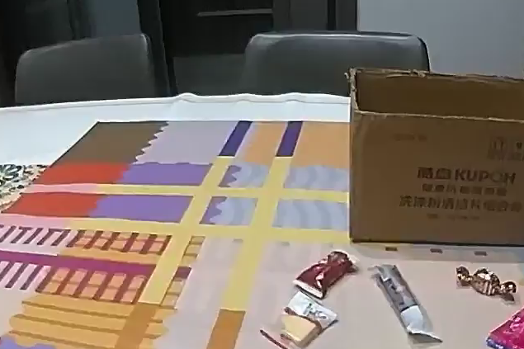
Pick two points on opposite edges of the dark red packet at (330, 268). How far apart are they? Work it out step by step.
Actual size ≈ 5.8 cm
Opposite edges: (305, 291), (347, 254)
Apparent size = √((347 − 305)² + (291 − 254)²) = 56 px
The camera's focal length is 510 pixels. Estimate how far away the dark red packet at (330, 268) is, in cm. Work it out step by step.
Depth = focal length × actual size / apparent size = 510 × 5.8 / 56 = 52.8 cm
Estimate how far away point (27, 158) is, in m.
0.789
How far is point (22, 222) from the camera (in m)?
0.618
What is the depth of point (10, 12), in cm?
176.6
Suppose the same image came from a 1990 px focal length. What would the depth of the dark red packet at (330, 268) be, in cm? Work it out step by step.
Depth = focal length × actual size / apparent size = 1990 × 5.8 / 56 = 206.1 cm
